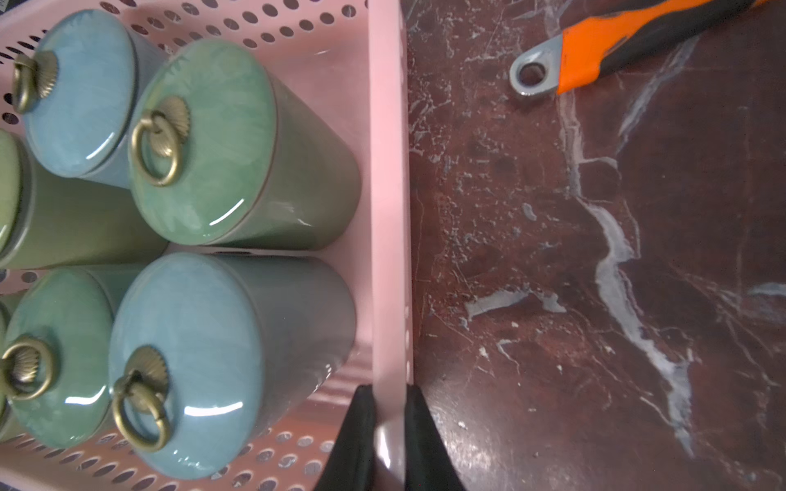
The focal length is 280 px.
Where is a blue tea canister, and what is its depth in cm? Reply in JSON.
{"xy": [233, 333], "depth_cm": 9.8}
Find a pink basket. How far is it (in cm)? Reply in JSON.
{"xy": [331, 46], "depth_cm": 18.8}
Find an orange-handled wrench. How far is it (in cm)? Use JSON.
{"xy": [607, 41], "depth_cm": 13.1}
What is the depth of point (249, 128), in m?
0.101
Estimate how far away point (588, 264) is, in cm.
14.2
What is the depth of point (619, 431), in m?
0.134
